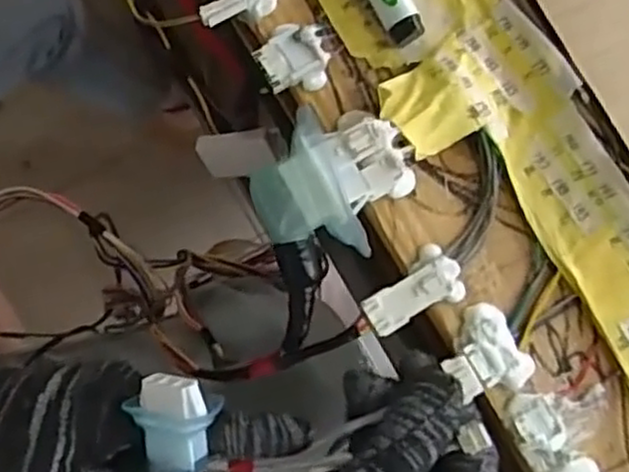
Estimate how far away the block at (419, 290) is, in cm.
30.1
